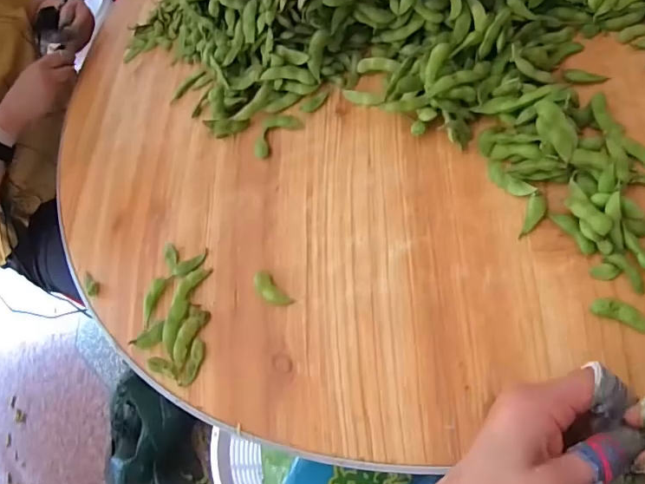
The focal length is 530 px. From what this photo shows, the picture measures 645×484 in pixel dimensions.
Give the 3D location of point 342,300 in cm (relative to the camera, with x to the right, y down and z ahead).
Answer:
(1.5, 4.3, 39.3)

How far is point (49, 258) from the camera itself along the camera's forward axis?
865 mm

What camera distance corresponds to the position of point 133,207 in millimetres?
544

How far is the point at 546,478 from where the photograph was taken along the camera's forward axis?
0.205 metres

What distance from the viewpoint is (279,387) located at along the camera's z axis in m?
0.394

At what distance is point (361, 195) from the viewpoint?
0.422 m

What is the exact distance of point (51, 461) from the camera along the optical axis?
149.9cm

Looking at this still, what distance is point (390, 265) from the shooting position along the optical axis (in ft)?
1.274

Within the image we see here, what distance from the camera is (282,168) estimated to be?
0.467m

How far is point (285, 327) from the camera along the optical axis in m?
0.408
